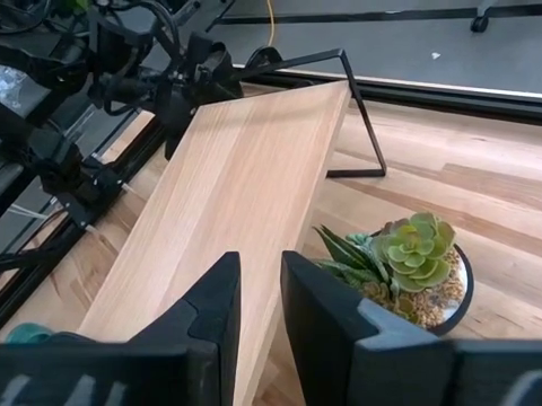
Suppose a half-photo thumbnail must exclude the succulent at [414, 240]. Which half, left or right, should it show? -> Left.
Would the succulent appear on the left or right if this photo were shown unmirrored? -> Right.
